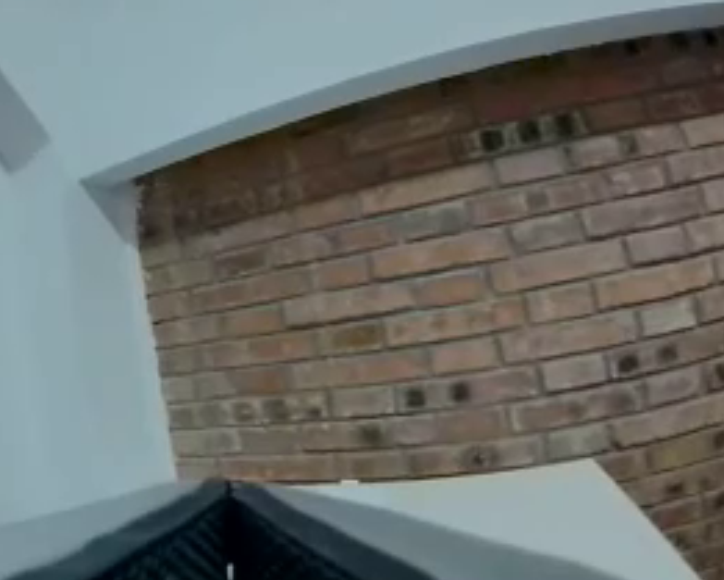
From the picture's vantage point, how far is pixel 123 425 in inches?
27.32

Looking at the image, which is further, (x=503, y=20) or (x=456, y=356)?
(x=456, y=356)

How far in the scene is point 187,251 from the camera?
816 millimetres

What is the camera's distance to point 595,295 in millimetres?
738

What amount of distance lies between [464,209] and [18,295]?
0.86 m

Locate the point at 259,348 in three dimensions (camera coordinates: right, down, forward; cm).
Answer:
(-19.5, 11.5, 79.6)

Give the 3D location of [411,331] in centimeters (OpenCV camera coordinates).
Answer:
(8.9, 7.3, 76.9)

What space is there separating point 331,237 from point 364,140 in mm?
195

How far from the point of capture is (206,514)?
93mm

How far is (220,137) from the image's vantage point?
700mm

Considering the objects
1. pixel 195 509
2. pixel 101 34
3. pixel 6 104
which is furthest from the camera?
pixel 101 34

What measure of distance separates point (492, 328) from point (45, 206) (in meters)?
0.86

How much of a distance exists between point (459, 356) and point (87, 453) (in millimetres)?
680

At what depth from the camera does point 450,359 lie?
2.496ft

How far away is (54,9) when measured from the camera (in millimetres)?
656

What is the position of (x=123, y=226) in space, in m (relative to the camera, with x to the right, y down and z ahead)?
(-0.505, -0.141, 0.791)

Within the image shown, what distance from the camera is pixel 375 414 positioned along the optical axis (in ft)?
2.53

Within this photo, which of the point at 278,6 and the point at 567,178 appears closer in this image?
the point at 278,6

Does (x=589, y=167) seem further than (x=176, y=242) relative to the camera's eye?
No

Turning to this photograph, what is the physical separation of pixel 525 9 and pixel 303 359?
0.70 m

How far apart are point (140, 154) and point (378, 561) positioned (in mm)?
778

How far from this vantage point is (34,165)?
0.63 m

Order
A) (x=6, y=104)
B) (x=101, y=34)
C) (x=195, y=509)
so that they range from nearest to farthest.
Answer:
1. (x=195, y=509)
2. (x=6, y=104)
3. (x=101, y=34)
